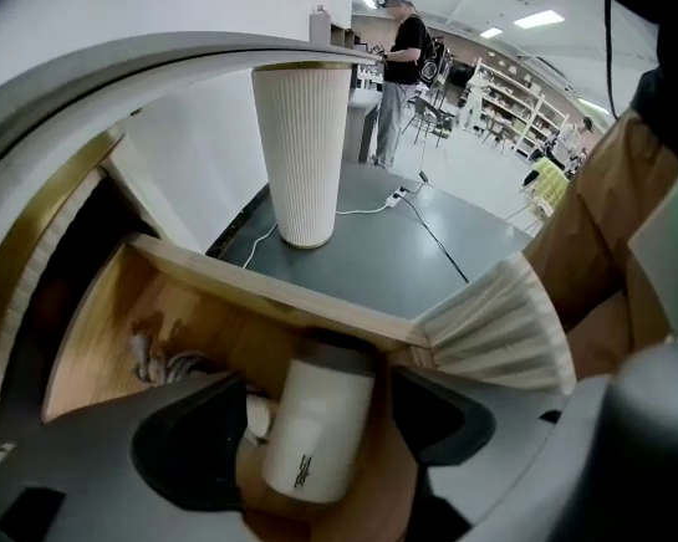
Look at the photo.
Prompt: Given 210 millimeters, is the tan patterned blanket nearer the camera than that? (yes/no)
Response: This image doesn't seem to have a tan patterned blanket in it.

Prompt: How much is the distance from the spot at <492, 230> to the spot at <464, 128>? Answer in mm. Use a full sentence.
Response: From the spot at <492, 230> to the spot at <464, 128> it is 3845 millimeters.

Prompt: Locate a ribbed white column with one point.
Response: <300, 147>

